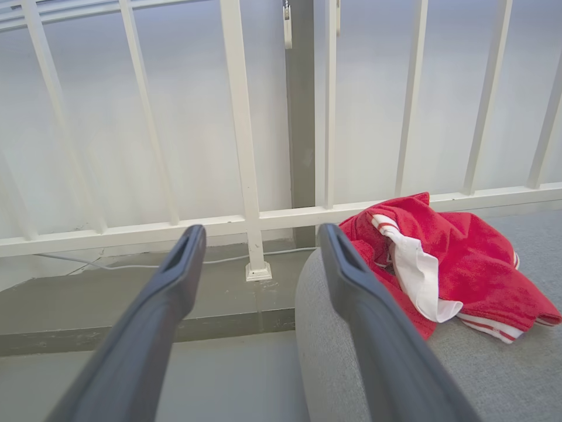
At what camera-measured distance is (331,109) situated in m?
0.668

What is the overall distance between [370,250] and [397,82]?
0.779m

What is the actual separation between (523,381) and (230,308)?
576 millimetres

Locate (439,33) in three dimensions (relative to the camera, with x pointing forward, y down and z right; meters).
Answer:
(0.869, -0.520, 0.464)

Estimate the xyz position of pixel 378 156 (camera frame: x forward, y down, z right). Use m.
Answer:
(1.004, -0.182, 0.326)

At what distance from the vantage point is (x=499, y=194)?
0.796 meters

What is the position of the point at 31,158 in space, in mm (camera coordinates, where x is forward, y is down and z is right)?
(827, -169, -800)

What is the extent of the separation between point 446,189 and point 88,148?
4.027ft

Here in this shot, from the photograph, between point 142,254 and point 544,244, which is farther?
point 142,254

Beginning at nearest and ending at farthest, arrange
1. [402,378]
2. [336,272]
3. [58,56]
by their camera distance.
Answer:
1. [402,378]
2. [336,272]
3. [58,56]

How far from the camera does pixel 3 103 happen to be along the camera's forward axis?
745mm

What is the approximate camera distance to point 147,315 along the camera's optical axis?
2.74 inches

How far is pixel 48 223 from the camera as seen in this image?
3.018 ft

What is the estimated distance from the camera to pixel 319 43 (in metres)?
0.789

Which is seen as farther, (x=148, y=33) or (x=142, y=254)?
(x=142, y=254)

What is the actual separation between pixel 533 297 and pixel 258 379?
0.524m

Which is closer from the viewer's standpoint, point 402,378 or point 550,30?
point 402,378

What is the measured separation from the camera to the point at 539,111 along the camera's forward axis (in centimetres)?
99.5

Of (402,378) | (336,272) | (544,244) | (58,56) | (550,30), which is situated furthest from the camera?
(550,30)

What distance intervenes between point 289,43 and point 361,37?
30.1cm

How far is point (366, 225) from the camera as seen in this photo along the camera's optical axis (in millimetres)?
328

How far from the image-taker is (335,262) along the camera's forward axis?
0.093m

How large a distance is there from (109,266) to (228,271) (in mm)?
425
